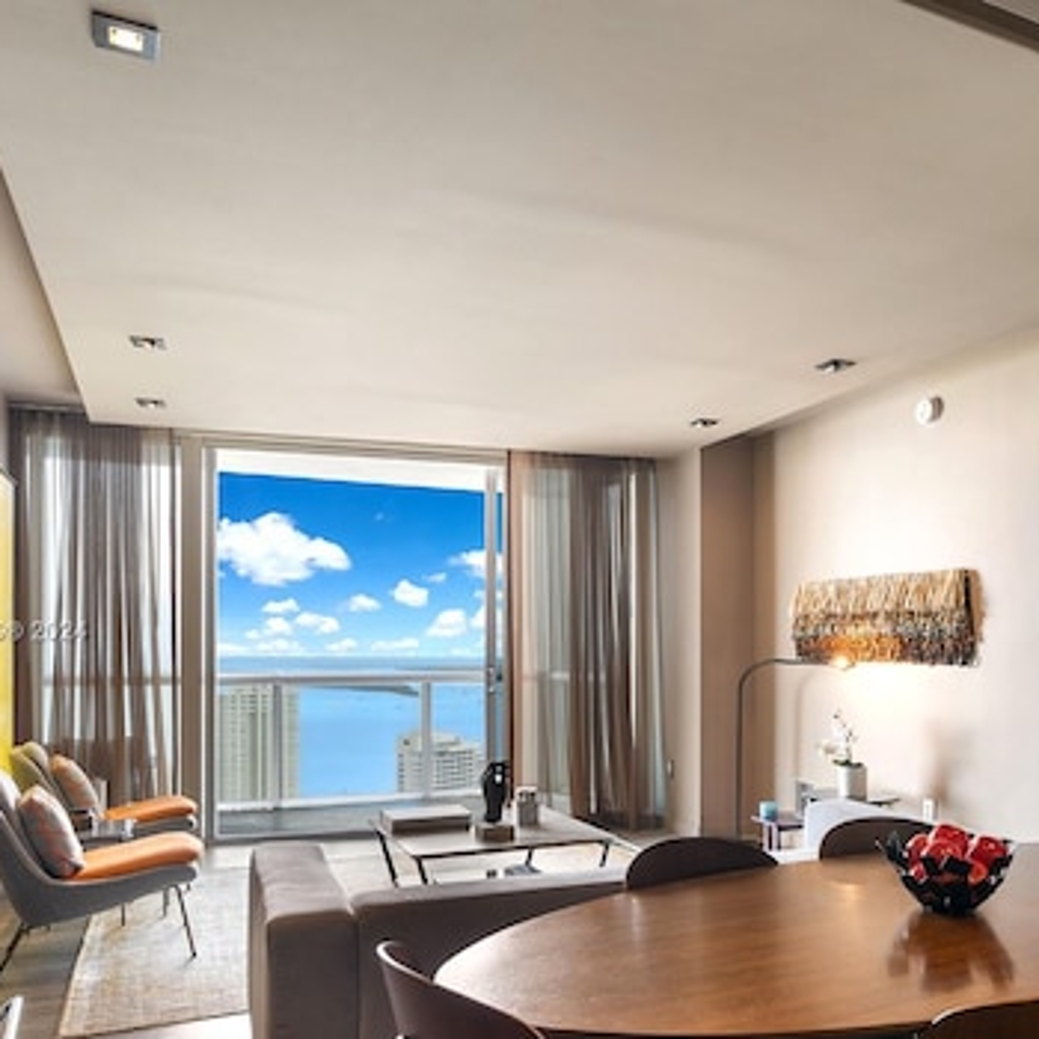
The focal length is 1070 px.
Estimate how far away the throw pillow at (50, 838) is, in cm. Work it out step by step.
Edges: (26, 789), (75, 878)
Actual size ≈ 36.9 cm
Size in the image = √((75 - 26)² + (878 - 789)²) = 102 px
Distance = focal length · actual size / size in the image = 1070 · 36.9 / 102 = 387.1 cm
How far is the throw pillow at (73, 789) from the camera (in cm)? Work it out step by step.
Edges: (59, 753), (93, 816)
Actual size ≈ 33.6 cm
Size in the image = √((93 - 59)² + (816 - 753)²) = 72 px
Distance = focal length · actual size / size in the image = 1070 · 33.6 / 72 = 499.3 cm
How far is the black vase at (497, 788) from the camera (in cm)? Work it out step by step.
Edges: (495, 760), (495, 824)
Actual size ≈ 28.6 cm
Size in the image = 824 - 760 = 64 px
Distance = focal length · actual size / size in the image = 1070 · 28.6 / 64 = 478.2 cm
